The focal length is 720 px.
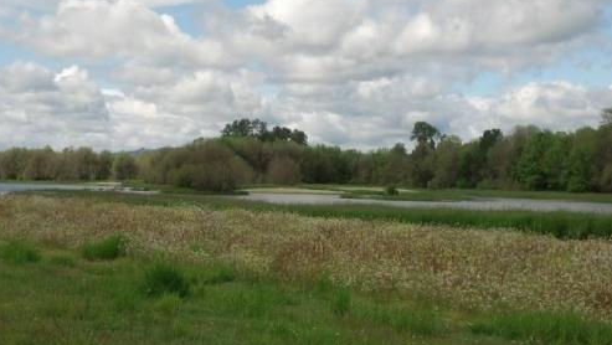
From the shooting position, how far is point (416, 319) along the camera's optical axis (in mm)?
11412

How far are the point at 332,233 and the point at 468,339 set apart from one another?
14.6m

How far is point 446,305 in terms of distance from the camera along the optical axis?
13.7 m

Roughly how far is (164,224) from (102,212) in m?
7.46

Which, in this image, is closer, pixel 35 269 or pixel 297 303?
pixel 297 303

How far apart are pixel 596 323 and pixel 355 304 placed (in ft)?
12.9

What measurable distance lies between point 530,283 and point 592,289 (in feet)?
4.20

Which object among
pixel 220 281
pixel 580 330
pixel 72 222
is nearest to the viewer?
pixel 580 330

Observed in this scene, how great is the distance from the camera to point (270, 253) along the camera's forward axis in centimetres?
2013

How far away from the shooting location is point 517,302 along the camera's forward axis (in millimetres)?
13544

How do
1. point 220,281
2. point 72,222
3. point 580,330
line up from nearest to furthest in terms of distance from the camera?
1. point 580,330
2. point 220,281
3. point 72,222

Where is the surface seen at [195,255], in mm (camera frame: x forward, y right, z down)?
(19217, -2968, 2216)

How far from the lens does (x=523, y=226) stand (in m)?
42.1

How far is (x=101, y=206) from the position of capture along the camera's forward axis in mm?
40280

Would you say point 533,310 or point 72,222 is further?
point 72,222

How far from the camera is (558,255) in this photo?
70.7 feet

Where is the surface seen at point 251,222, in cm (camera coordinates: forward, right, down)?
(3165, -242, 222)

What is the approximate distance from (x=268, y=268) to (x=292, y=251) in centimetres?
270

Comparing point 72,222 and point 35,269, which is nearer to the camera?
point 35,269

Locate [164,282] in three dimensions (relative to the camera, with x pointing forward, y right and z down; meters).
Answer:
(13.48, -2.67, 2.07)

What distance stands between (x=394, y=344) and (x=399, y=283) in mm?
5674

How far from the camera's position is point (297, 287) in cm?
1486

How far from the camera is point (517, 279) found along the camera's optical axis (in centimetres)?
1597
